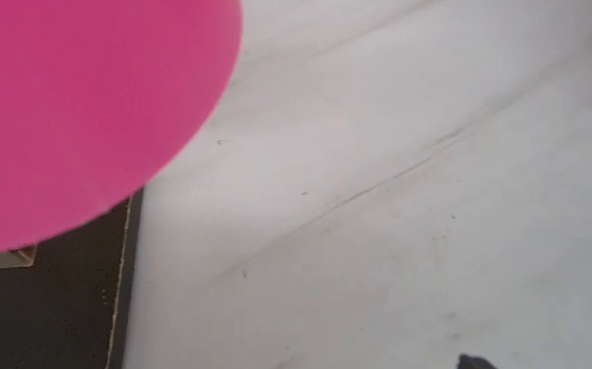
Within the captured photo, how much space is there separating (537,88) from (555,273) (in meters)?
0.103

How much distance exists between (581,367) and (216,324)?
0.146 m

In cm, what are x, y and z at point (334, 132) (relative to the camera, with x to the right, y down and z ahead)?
(2.0, -2.9, 27.5)

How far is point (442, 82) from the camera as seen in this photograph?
0.291m

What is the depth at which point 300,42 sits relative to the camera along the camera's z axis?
310 mm

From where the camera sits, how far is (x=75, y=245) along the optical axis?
0.727ft

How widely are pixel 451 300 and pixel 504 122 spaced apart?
0.102 meters

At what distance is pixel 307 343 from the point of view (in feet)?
0.725

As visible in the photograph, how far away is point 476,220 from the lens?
25.0 centimetres

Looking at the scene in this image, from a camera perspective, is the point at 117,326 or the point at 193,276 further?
the point at 193,276

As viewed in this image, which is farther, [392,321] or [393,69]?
[393,69]

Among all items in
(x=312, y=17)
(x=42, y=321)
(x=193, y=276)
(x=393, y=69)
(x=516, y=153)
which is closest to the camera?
(x=42, y=321)

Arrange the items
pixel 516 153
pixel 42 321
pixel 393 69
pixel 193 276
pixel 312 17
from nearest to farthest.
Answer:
pixel 42 321 < pixel 193 276 < pixel 516 153 < pixel 393 69 < pixel 312 17

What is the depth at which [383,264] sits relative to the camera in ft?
0.782

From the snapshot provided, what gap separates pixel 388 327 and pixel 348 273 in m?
0.027

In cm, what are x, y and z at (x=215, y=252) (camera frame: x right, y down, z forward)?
(-4.1, 3.1, 24.0)

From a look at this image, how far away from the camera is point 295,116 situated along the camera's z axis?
0.280m

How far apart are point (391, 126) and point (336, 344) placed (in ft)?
0.381

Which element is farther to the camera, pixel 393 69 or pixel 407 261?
pixel 393 69

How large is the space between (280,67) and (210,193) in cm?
9.4

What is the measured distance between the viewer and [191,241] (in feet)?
0.796

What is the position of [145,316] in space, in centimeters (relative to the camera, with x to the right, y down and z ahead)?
(-7.3, 5.8, 22.5)

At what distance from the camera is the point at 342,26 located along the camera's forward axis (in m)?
0.316
